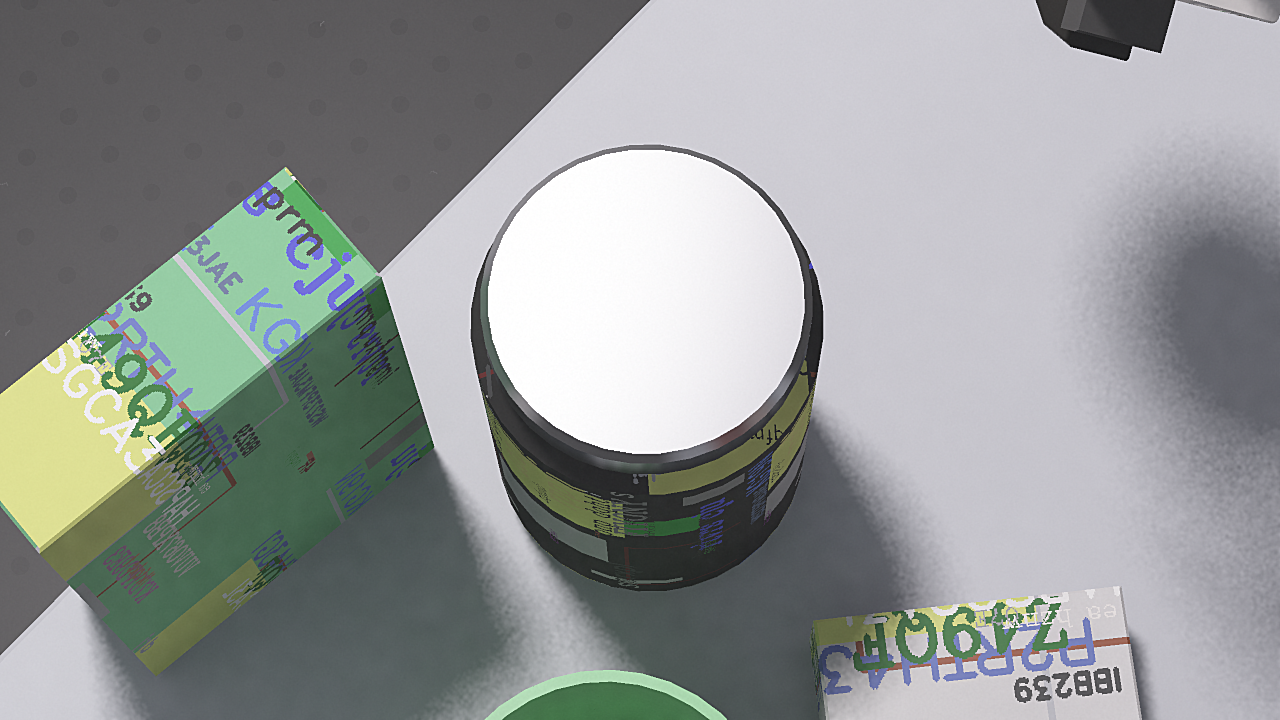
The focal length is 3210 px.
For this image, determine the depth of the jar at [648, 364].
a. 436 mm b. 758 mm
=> b.
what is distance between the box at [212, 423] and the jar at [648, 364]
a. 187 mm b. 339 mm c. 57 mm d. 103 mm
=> d.
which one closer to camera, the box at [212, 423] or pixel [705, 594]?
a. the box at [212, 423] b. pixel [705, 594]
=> a.
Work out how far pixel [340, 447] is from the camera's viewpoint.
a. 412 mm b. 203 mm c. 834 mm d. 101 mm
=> c.
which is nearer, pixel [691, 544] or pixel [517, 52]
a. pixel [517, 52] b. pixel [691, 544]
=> b.
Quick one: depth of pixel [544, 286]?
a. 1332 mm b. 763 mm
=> b.
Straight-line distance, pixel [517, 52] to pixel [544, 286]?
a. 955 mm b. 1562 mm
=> a.
